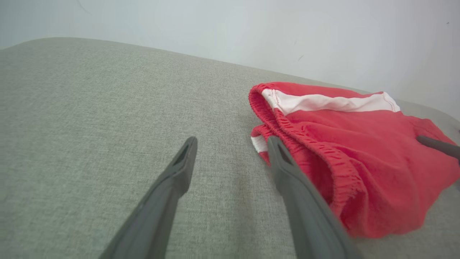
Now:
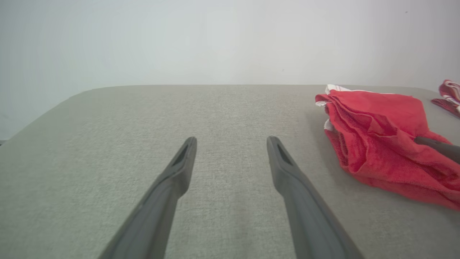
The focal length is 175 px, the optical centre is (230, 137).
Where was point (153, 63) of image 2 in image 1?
[144, 17]
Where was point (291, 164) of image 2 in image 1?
on the gripper
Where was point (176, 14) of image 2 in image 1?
out of view
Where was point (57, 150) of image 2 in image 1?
out of view
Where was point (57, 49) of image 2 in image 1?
out of view
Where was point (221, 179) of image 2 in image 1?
[220, 230]
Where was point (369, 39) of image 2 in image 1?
[401, 45]
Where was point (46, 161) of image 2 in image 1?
out of view
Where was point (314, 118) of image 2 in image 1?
hidden
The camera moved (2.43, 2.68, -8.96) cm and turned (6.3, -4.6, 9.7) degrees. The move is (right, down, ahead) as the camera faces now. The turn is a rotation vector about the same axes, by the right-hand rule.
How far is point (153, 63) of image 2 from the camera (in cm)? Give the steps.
Match in image 1: (144, 17)
Lens distortion: small
With the camera's turn undone = (144, 17) rotated by (-6.3, 4.6, -9.7) degrees = (150, 60)
Disparity in x = 150 - 153 = -3 px, too small to triangulate
Depth ≈ 57.8 cm
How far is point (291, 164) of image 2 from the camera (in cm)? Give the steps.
Match in image 1: it moves with the camera, so can't triangulate
Depth ≈ 8.8 cm
